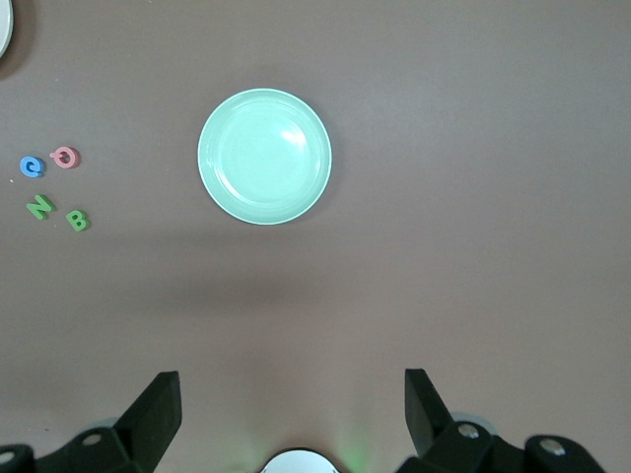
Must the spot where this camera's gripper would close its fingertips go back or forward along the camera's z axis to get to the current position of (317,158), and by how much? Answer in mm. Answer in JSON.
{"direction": "forward", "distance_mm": 415}

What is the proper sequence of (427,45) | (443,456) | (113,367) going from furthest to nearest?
(113,367) → (427,45) → (443,456)

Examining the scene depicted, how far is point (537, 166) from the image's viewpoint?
58.3 centimetres

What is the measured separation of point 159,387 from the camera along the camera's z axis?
0.133 metres

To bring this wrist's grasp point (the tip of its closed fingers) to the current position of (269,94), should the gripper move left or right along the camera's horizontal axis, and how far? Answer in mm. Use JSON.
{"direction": "left", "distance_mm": 59}

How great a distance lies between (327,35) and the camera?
55.2 centimetres

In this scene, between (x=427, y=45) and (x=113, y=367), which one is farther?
(x=113, y=367)

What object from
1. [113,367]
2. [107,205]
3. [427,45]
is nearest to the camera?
[427,45]

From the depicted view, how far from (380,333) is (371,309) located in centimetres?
4.5

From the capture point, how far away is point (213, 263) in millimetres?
621

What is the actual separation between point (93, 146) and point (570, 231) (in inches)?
30.00

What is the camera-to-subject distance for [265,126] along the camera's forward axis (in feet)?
1.889

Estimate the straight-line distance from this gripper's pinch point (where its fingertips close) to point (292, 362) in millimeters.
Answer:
513

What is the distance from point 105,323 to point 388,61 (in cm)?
62.3

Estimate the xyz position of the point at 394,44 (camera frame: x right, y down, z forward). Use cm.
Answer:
(11.2, -28.2, 55.3)

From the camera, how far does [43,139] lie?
23.07 inches

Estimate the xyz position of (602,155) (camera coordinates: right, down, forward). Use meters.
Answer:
(0.436, -0.127, 0.578)

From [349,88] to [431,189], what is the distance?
19.8 cm

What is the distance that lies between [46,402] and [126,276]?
11.43 inches

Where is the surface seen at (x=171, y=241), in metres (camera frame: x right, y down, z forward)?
(-0.237, 0.006, 0.615)

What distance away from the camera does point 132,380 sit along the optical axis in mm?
664

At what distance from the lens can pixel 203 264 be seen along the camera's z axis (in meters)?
0.622

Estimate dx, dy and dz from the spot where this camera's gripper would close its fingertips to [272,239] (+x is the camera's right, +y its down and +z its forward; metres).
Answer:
(-0.061, -0.057, 0.448)

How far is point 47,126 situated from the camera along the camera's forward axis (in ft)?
1.910

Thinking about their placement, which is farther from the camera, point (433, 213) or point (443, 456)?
point (433, 213)

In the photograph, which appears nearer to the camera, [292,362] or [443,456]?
[443,456]

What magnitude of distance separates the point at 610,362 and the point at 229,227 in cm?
68.1
